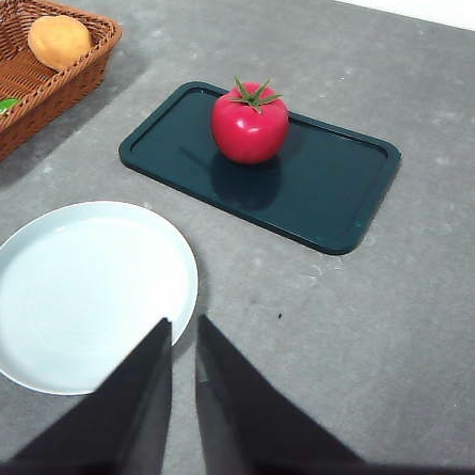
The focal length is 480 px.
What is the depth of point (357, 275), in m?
0.417
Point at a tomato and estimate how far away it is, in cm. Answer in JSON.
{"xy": [250, 125], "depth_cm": 45.5}
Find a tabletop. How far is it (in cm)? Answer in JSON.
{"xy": [408, 316], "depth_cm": 39.0}
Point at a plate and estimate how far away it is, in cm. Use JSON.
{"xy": [85, 295], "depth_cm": 41.1}
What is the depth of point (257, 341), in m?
0.382
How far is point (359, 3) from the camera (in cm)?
71.4
